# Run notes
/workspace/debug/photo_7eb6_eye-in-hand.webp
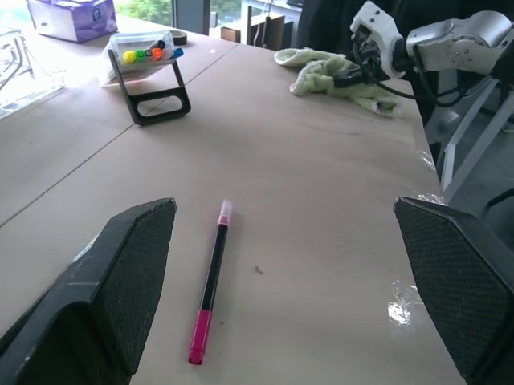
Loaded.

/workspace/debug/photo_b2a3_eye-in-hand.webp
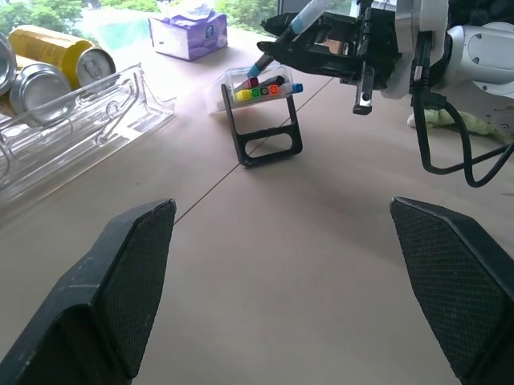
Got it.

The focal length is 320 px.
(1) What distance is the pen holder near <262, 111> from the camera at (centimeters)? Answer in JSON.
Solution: {"answer_cm": 44.2}
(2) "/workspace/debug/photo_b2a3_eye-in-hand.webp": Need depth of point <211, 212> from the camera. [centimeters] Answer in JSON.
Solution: {"answer_cm": 30.8}
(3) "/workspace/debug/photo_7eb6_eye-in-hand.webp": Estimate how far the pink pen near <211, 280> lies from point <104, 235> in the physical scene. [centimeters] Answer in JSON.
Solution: {"answer_cm": 17.4}
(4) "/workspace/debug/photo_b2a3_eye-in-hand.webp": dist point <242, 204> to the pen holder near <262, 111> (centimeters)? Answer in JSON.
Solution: {"answer_cm": 18.0}
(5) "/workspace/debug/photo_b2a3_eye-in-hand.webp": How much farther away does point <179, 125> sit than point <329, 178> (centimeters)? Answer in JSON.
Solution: {"answer_cm": 6.3}
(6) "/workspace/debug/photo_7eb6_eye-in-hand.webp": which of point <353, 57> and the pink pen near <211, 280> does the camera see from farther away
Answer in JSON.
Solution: {"answer": "point <353, 57>"}
